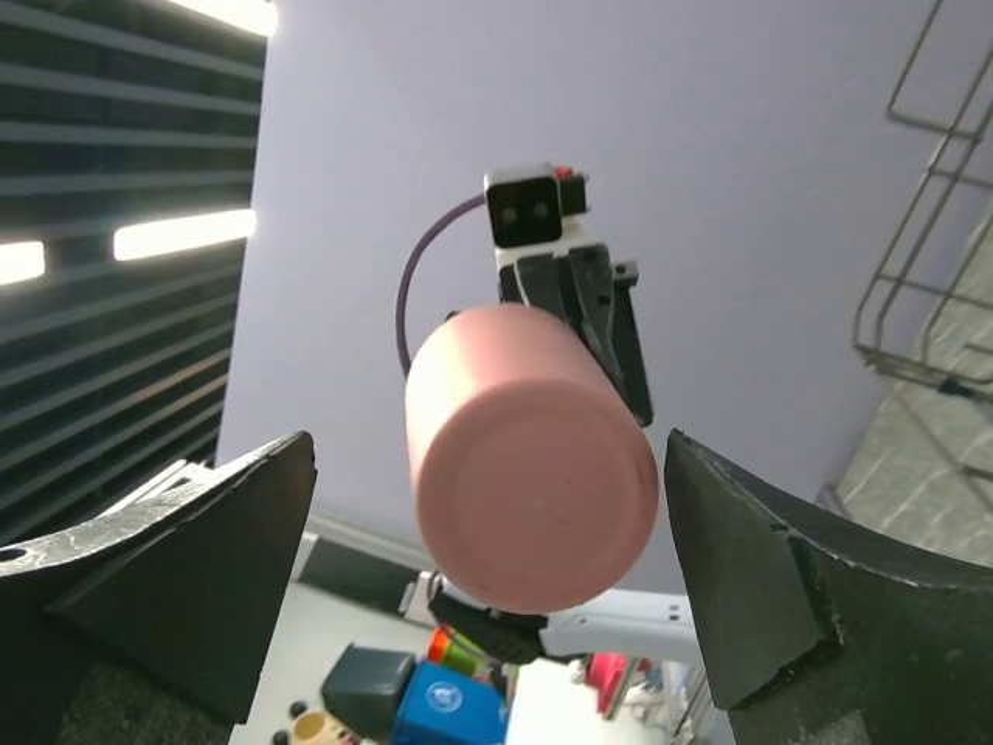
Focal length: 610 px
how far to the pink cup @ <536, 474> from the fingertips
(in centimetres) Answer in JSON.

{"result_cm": 1.4}

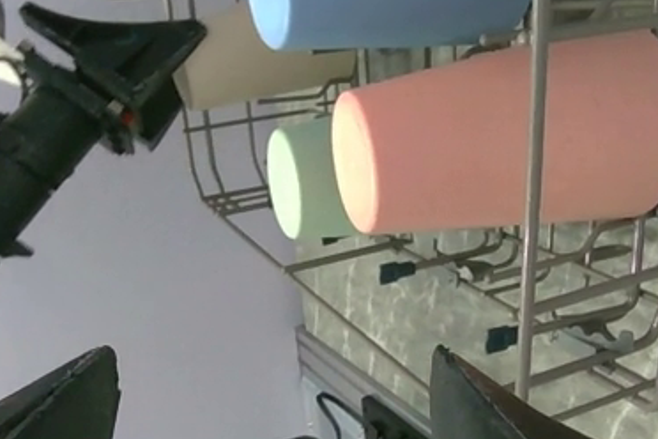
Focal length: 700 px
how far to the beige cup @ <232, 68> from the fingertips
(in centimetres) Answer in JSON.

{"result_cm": 40.8}

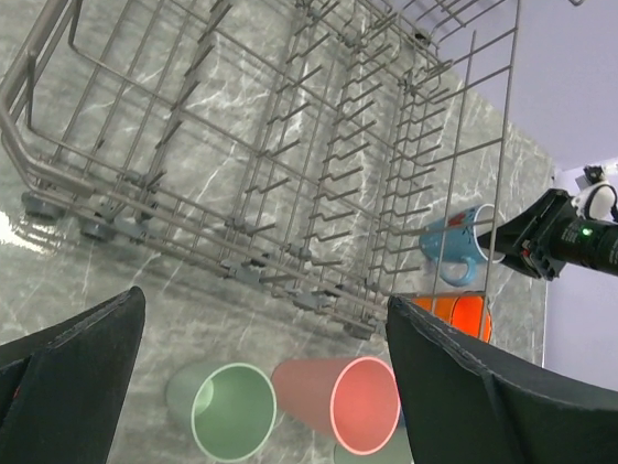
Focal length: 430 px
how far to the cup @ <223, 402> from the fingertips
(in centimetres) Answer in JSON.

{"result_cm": 32.1}

